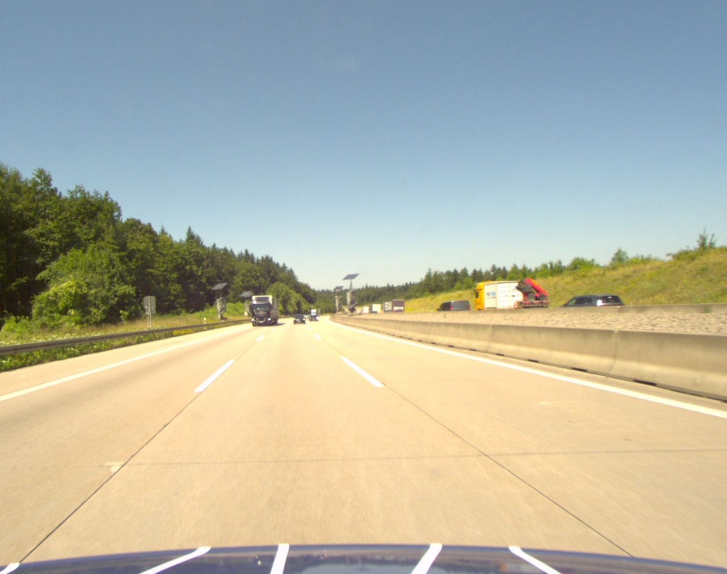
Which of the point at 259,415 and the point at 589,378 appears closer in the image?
the point at 259,415

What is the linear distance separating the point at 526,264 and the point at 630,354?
76.3 metres

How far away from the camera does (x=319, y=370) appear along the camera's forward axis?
12.7m

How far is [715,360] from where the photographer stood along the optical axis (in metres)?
8.34

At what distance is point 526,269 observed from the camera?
82997mm

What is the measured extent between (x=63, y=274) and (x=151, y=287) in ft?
100

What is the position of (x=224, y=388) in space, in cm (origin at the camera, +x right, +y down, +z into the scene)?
(-321, 229, 967)

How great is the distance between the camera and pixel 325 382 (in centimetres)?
1048

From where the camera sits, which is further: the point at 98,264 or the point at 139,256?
the point at 139,256

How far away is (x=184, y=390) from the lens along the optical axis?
9534 mm

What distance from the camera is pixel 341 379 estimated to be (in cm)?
1097

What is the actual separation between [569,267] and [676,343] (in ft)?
211

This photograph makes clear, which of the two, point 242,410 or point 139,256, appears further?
point 139,256

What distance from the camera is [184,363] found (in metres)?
14.8

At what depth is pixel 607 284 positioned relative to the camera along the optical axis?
55.6 metres

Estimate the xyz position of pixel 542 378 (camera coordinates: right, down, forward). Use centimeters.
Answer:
(399, 217, 1127)

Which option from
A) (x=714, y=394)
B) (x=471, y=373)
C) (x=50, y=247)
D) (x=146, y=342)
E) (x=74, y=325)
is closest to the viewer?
(x=714, y=394)

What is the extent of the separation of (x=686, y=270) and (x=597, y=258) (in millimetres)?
23851

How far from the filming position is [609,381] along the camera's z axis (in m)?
10.5

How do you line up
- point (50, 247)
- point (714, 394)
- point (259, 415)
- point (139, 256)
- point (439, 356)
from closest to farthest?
1. point (259, 415)
2. point (714, 394)
3. point (439, 356)
4. point (50, 247)
5. point (139, 256)

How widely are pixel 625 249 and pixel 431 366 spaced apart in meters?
57.5

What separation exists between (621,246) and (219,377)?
6235cm

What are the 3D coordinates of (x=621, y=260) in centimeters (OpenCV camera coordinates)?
(3063, -295, 6254)
